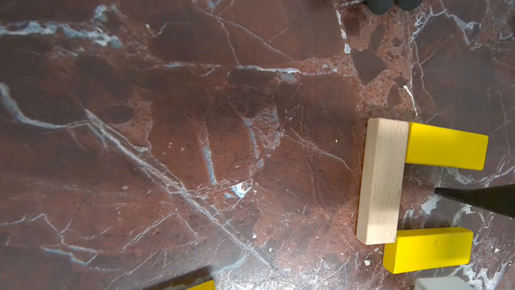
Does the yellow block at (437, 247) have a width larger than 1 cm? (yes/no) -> yes
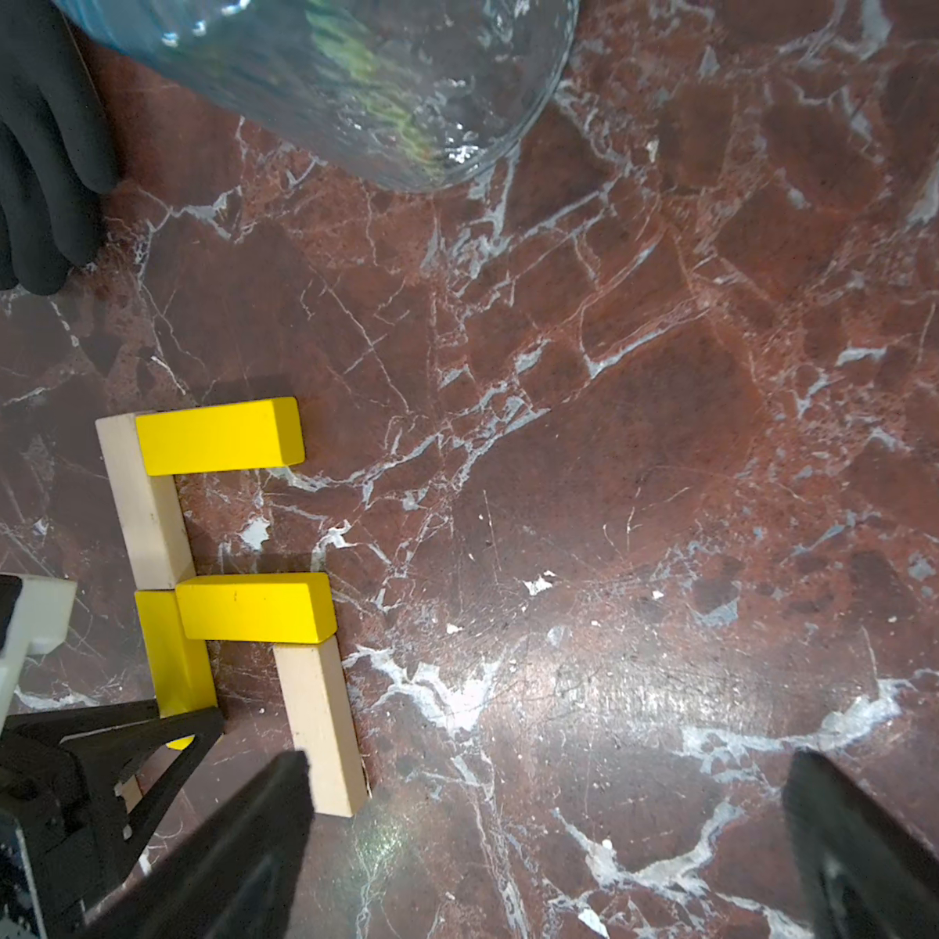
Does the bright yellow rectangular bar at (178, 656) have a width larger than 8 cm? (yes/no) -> no
